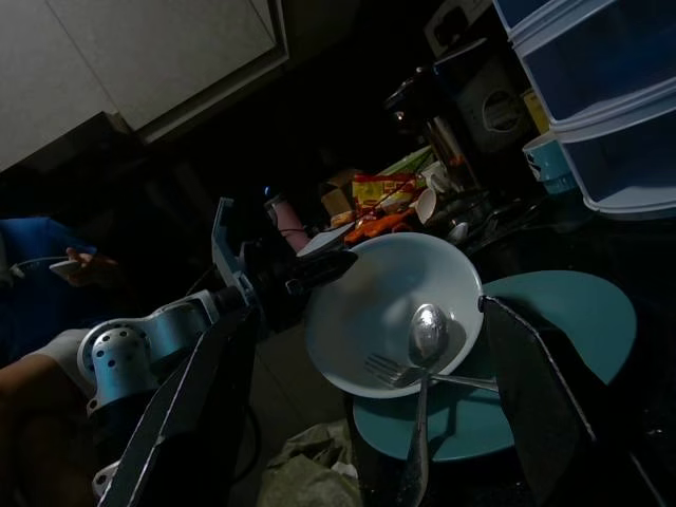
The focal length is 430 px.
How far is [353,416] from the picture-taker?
381 mm

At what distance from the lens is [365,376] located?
0.35 m

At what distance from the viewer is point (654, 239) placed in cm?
39.6

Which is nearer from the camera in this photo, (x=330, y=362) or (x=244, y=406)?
(x=244, y=406)

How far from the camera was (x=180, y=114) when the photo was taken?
1234mm

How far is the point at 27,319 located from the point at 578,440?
1.28m

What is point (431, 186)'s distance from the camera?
3.059 ft

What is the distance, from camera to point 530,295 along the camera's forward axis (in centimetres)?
37.2

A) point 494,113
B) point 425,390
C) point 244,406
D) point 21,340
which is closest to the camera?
point 244,406

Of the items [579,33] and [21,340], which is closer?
[579,33]

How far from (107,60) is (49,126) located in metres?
0.24

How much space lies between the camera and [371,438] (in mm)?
315

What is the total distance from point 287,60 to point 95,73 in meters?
0.54

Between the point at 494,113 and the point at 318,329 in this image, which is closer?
the point at 318,329

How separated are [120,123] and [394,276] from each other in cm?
106.5

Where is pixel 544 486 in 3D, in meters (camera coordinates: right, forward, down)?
(0.035, 0.075, 0.043)

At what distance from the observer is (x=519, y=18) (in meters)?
0.46

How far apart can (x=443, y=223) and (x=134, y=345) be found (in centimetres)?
54.6

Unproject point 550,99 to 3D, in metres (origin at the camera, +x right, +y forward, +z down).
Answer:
(0.223, 0.462, -0.152)

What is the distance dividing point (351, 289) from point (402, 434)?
13.7 centimetres

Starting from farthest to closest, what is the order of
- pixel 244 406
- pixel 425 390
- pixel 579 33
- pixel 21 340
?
pixel 21 340 → pixel 579 33 → pixel 425 390 → pixel 244 406

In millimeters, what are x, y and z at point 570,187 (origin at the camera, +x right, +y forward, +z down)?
(319, 601, -76)

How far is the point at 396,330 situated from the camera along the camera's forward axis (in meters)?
0.38
